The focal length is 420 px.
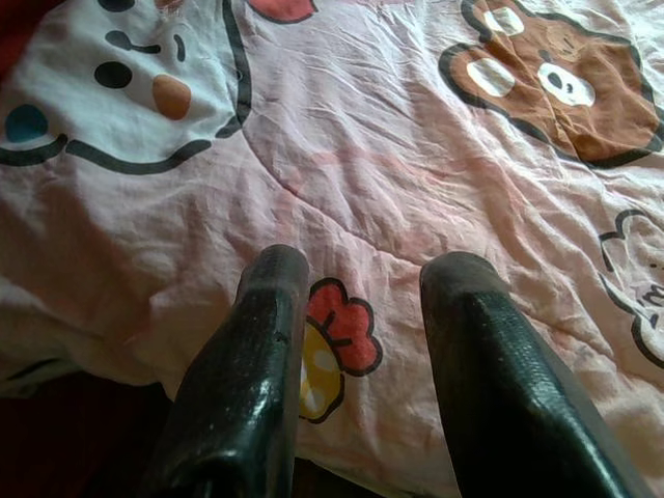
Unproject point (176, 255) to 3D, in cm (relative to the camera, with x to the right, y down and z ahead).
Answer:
(-8.9, 0.4, 23.6)

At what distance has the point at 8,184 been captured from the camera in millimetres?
242

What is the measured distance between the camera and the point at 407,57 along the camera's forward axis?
1.139 feet

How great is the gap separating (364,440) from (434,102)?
244mm

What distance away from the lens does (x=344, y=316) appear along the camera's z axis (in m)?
0.234

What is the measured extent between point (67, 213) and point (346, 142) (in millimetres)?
175

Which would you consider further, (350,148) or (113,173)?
(350,148)

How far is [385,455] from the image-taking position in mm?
237

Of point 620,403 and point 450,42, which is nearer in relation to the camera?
point 620,403

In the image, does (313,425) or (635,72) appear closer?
(313,425)

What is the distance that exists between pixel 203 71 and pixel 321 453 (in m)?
0.264

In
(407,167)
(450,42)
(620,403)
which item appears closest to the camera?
(620,403)

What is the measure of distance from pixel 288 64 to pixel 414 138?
0.109m

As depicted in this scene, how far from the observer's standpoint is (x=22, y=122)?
0.821ft

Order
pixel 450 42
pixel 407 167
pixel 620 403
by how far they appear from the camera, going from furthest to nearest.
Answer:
pixel 450 42, pixel 407 167, pixel 620 403

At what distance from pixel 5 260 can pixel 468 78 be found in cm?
35.8

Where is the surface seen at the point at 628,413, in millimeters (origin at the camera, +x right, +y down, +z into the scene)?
(163, 91, 228)

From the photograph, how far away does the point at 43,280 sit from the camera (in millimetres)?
246

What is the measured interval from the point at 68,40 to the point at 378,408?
0.981ft

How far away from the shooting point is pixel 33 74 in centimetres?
25.8

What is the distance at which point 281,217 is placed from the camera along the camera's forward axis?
0.248 meters

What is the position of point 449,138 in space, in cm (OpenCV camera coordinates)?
(8.4, -8.0, 30.1)

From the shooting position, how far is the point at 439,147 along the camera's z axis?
0.970ft
